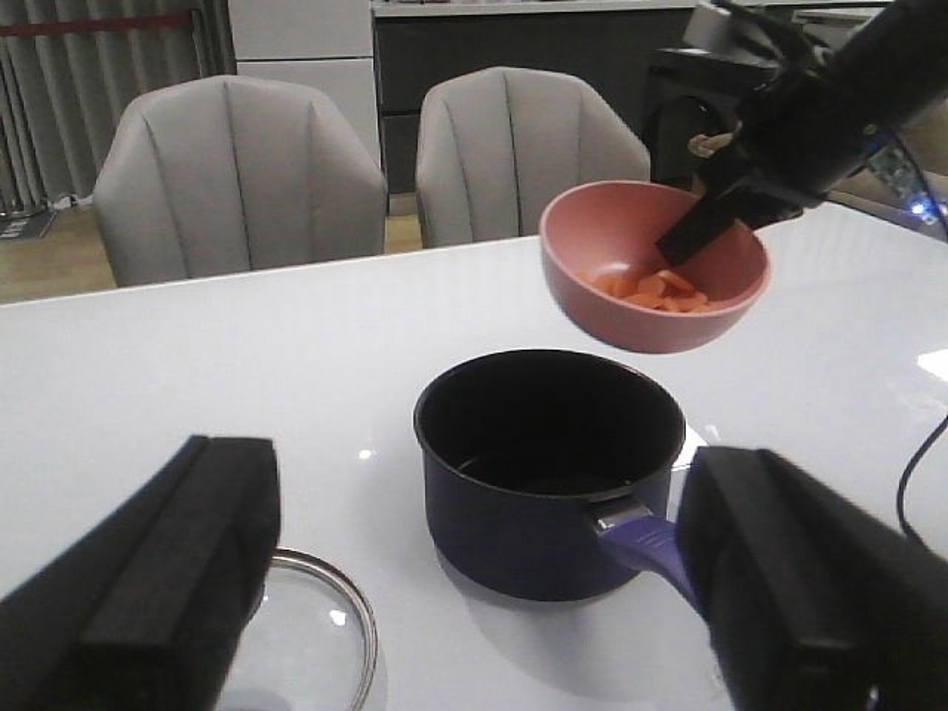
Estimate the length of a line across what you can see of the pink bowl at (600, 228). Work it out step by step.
Actual size ≈ 12.5 cm
Opposite edges: (544, 266), (769, 266)
Size in the image = 769 − 544 = 225 px
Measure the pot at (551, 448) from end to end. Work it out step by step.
Actual size ≈ 14.3 cm
Opposite edges: (425, 484), (669, 474)
Size in the image = √((669 − 425)² + (484 − 474)²) = 244 px
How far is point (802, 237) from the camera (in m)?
1.002
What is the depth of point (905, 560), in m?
0.074
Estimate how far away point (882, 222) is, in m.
1.051
